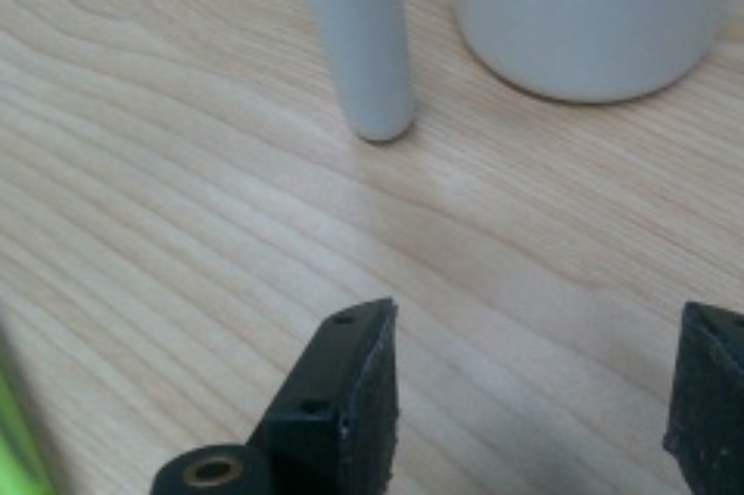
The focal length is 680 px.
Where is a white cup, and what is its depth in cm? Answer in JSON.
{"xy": [586, 23], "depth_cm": 14.8}
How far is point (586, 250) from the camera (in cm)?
15.4
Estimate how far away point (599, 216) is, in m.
0.158
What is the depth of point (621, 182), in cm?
16.2
